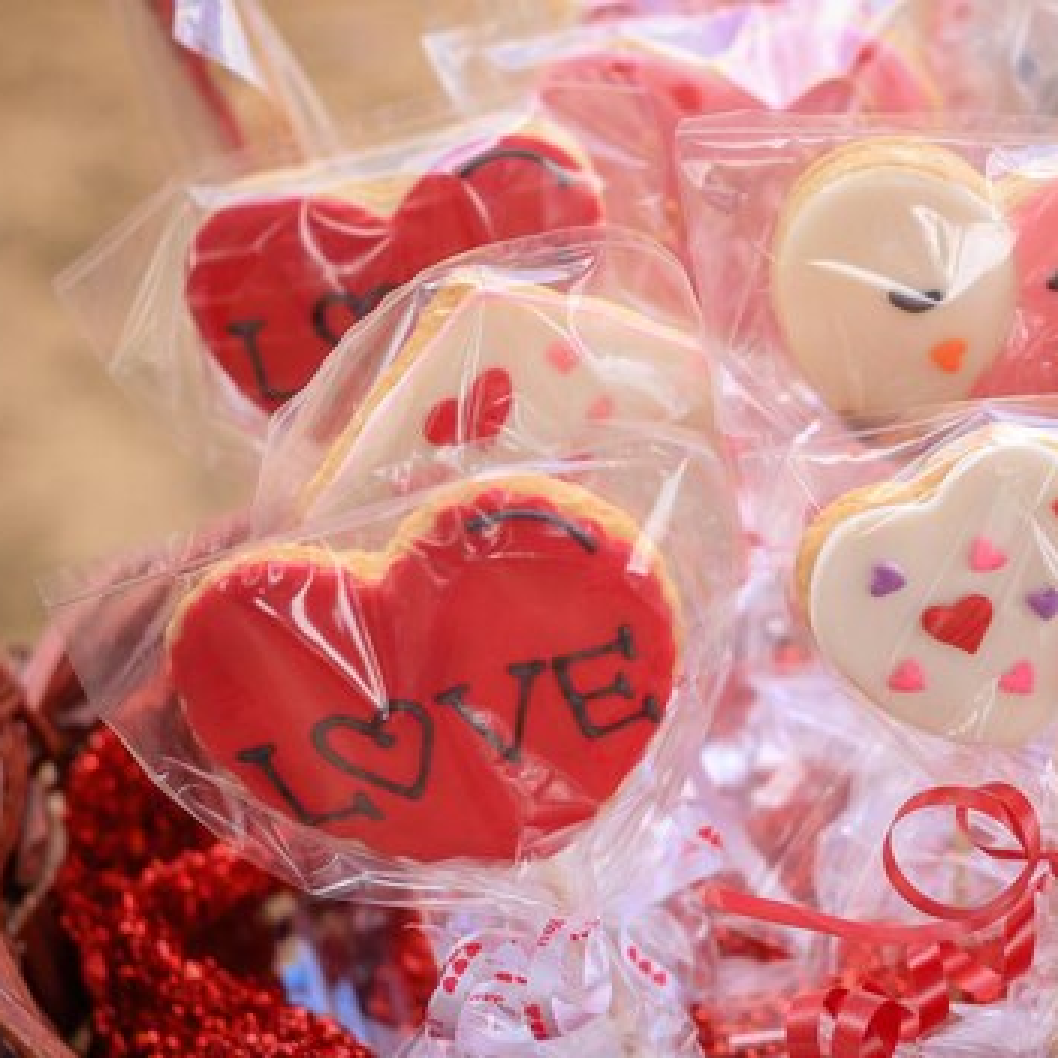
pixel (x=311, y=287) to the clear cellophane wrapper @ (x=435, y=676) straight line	4.3 inches
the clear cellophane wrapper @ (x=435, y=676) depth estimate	21.1 inches
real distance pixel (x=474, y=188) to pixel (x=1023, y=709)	6.2 inches
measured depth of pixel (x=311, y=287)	24.0 inches
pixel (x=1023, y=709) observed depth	21.7 inches
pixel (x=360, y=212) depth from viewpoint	24.1 inches
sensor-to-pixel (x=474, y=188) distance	24.2 inches
